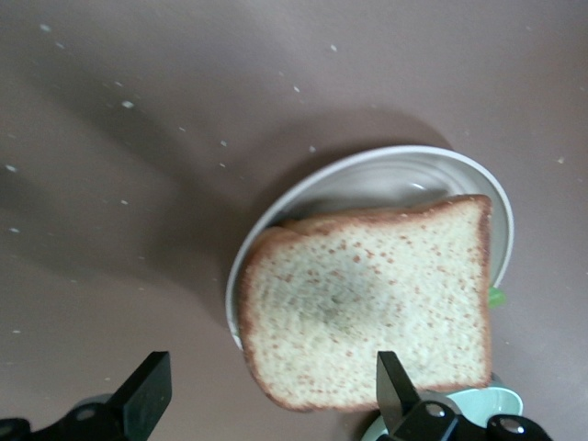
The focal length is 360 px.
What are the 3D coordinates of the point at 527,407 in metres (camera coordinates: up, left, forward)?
(-0.243, -0.306, 0.469)

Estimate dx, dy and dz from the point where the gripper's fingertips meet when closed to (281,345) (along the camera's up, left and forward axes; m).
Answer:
(-0.014, -0.001, 0.059)

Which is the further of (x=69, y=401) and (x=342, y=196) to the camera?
(x=69, y=401)

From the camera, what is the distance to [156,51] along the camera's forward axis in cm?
16.2

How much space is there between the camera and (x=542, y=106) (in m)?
0.23

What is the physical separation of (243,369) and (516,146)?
263mm

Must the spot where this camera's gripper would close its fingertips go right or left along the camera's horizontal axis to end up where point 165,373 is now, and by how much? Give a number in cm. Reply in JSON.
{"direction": "left", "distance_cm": 4.4}

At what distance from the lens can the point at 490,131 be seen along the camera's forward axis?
0.23m

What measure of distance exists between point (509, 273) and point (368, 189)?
0.586 feet

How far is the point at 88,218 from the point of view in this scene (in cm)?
19.4

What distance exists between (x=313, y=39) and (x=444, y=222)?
0.407 ft

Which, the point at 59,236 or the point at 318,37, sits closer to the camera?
the point at 318,37

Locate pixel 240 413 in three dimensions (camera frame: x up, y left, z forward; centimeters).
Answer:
(-17.2, 5.2, 32.2)

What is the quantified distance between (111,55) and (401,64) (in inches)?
5.68

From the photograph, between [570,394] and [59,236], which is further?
[570,394]

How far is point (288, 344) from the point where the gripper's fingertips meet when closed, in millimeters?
61

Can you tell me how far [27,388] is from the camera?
0.25 meters

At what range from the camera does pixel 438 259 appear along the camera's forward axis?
0.21 meters

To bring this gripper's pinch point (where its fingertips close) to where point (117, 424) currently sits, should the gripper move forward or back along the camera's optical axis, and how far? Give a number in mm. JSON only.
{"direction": "back", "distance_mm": 63}

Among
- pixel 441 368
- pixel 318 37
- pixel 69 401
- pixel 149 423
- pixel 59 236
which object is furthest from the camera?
pixel 69 401

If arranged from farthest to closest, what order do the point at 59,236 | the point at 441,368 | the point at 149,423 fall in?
the point at 441,368 → the point at 59,236 → the point at 149,423

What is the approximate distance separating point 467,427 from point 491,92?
190 mm

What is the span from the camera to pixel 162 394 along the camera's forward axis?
0.463 ft

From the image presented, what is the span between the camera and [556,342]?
0.39 m

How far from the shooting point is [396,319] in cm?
22.5

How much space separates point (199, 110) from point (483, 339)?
224 millimetres

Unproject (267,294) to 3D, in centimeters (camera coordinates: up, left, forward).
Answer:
(-4.1, 1.7, 20.9)
